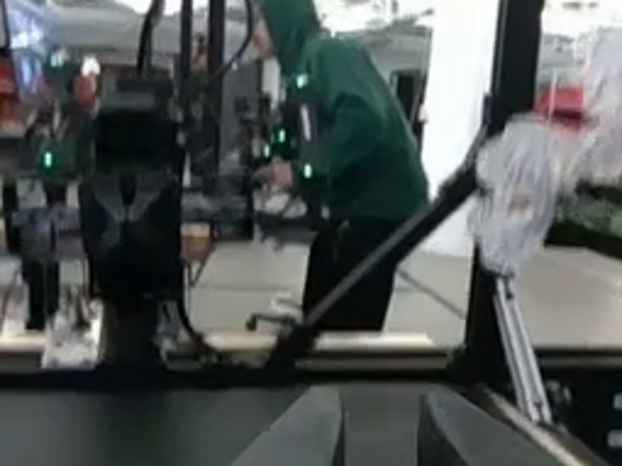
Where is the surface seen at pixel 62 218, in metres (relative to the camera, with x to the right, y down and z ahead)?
(-0.184, -0.010, 0.589)

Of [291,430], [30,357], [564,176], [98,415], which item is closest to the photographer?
[291,430]

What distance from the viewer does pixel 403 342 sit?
90.4 centimetres

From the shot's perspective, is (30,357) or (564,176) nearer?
(564,176)

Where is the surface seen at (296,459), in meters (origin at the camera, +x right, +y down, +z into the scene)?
(-0.002, 0.023, 0.079)

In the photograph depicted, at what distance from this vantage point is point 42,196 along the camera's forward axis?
59.0 cm

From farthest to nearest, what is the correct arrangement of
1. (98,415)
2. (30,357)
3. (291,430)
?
(30,357)
(98,415)
(291,430)

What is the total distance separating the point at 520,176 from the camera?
16.3 cm

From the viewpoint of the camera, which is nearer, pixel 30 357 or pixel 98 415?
pixel 98 415

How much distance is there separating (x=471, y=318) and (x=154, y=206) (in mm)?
399

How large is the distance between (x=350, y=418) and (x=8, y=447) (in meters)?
0.28

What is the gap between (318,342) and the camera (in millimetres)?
875

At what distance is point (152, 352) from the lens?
2.475 feet

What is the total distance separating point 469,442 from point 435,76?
17.730 ft

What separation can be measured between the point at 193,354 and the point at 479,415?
2.379 feet

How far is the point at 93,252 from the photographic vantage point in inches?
22.52

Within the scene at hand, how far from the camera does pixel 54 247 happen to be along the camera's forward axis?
1.968ft

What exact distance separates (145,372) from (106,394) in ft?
0.14

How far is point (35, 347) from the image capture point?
0.81 metres

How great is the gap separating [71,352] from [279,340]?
205 millimetres

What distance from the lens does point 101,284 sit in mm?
723

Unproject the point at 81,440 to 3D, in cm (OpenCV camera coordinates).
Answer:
(-18.2, 16.5, 61.8)

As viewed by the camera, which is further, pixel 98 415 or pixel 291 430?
pixel 98 415
